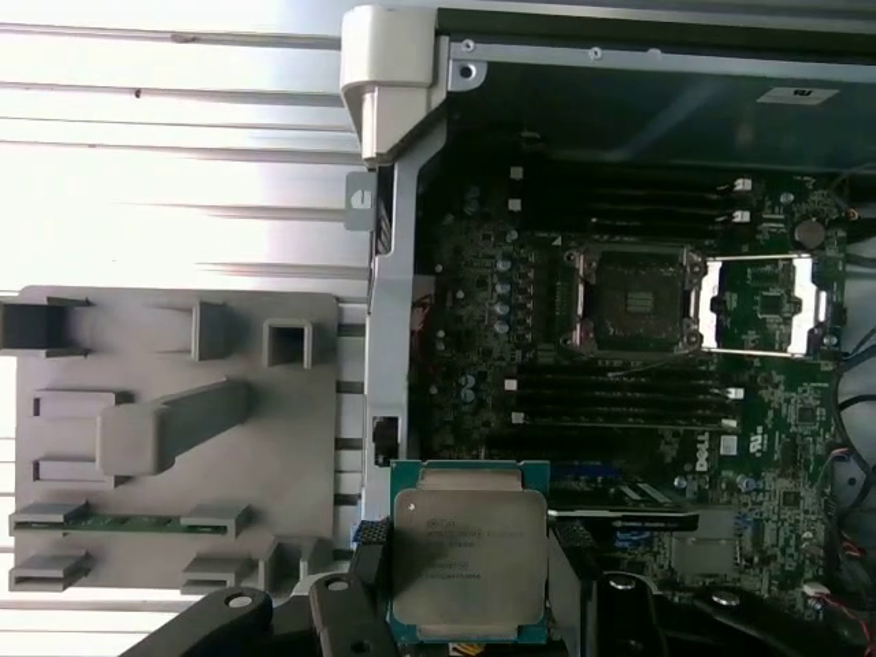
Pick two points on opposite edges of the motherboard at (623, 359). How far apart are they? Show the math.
Physical size ≈ 25.2 cm
Endpoints: (608, 543), (639, 169)
Apparent size = √((639 - 608)² + (543 - 169)²) = 375 px
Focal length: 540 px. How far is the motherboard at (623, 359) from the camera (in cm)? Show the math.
Depth = focal length × physical size / apparent size = 540 × 25.2 / 375 = 36.3 cm
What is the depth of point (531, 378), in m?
0.361
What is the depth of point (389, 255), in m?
0.225
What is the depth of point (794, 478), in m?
0.371
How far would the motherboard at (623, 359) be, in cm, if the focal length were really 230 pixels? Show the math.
Depth = focal length × physical size / apparent size = 230 × 25.2 / 375 = 15.5 cm
